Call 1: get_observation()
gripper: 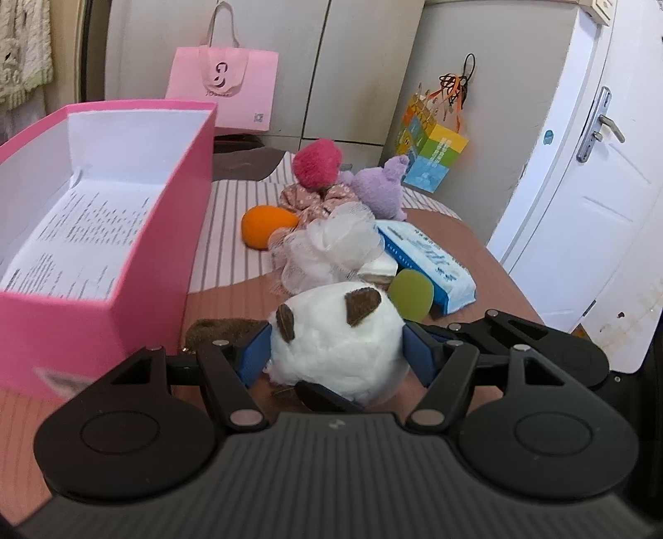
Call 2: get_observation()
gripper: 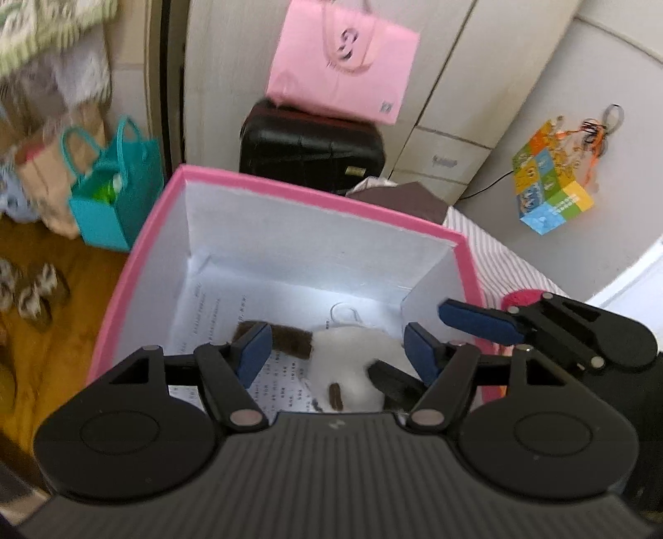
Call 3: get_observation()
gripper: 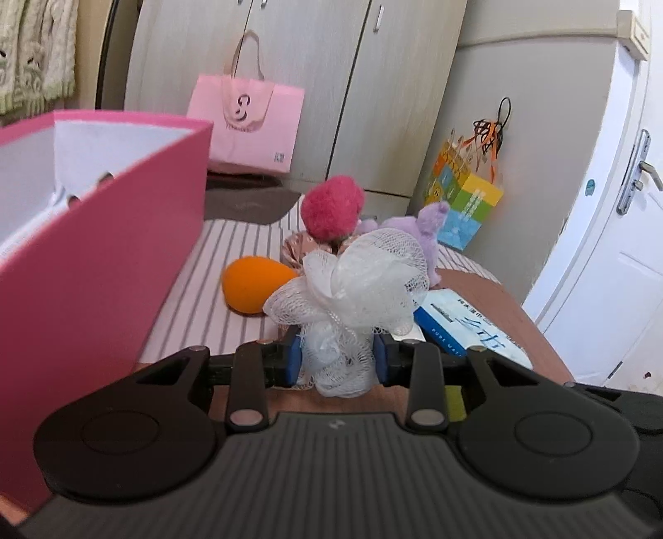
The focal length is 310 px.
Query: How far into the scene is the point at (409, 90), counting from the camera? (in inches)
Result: 36.1 inches.
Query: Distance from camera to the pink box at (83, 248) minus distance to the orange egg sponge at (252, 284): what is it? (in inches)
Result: -4.4 inches.
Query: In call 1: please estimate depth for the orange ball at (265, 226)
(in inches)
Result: 10.6 inches.
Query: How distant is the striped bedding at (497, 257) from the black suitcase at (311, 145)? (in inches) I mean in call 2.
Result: 18.4 inches.
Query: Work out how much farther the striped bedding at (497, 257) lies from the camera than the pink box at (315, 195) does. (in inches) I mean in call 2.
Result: 8.9 inches.
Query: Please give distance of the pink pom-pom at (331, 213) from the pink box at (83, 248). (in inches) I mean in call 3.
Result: 7.1 inches.
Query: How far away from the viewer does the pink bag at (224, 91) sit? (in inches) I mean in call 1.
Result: 29.3 inches.
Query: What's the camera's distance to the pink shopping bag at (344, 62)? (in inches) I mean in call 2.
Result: 23.8 inches.
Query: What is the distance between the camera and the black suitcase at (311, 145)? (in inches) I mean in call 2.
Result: 26.5 inches.
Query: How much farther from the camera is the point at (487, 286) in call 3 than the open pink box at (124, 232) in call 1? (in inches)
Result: 3.9 inches.
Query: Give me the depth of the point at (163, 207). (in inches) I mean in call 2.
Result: 6.2 inches.
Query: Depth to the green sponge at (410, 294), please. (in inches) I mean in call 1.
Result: 9.7 inches.
